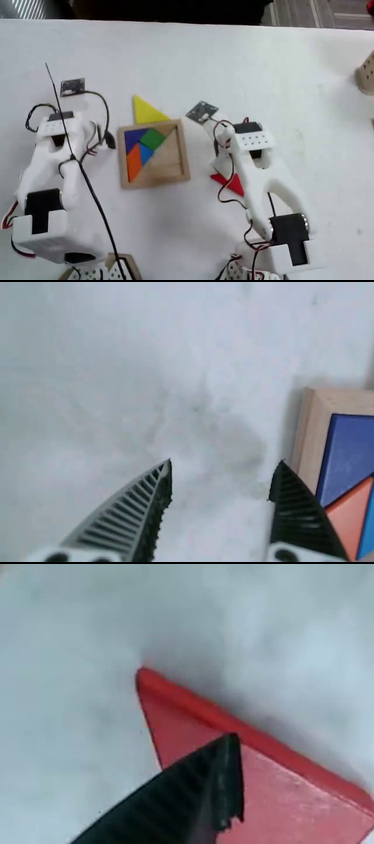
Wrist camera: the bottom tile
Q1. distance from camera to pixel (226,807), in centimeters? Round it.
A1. The camera is 12cm from pixel (226,807).

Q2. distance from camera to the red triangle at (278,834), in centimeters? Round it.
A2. The camera is 16cm from the red triangle at (278,834).

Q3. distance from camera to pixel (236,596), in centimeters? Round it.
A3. The camera is 13cm from pixel (236,596).

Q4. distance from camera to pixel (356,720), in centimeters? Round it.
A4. The camera is 14cm from pixel (356,720).

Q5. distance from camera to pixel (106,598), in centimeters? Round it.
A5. The camera is 14cm from pixel (106,598).

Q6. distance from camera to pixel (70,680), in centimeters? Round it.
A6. The camera is 14cm from pixel (70,680).

